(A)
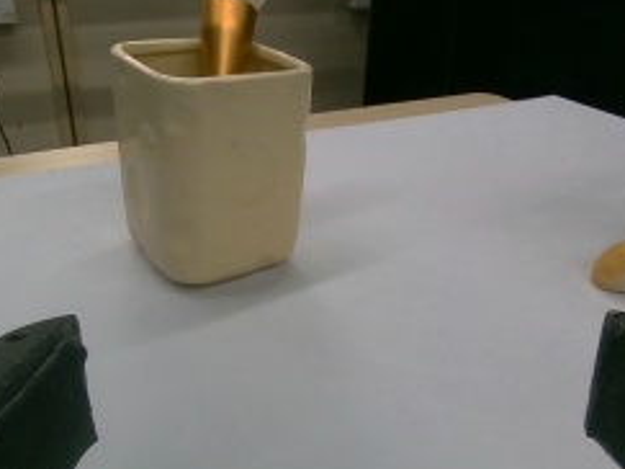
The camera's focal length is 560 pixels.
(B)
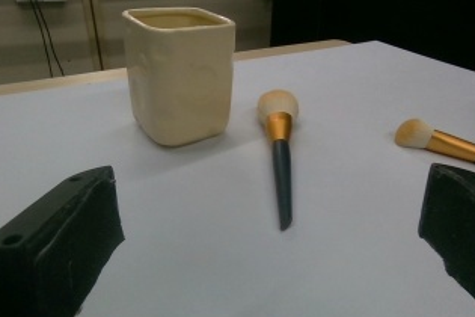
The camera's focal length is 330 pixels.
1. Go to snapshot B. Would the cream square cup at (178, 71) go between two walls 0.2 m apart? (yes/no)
Yes
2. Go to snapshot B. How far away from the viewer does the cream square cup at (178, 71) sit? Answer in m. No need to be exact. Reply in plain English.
The z-distance from the camera to the cream square cup at (178, 71) is 0.26 m.
